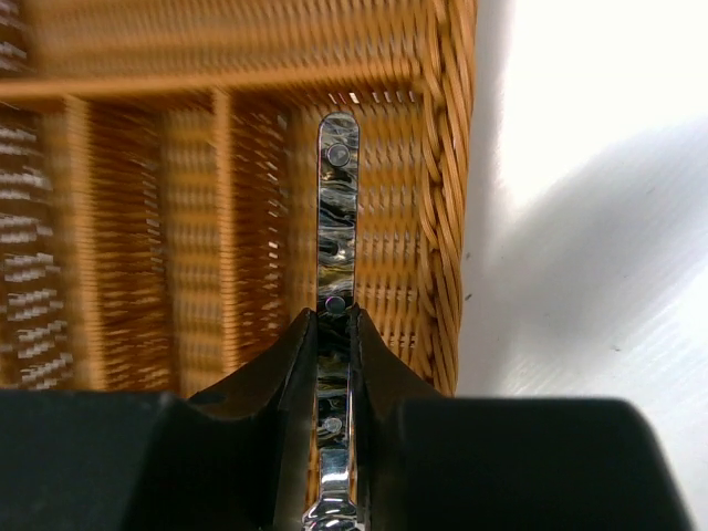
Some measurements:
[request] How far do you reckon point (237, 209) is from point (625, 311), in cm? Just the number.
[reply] 19
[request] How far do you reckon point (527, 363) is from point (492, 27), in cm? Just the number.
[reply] 16
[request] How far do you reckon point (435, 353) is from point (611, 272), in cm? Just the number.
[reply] 10
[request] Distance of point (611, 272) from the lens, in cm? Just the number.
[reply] 20
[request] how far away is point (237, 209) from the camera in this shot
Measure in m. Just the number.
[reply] 0.20
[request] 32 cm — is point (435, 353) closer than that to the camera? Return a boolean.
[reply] True
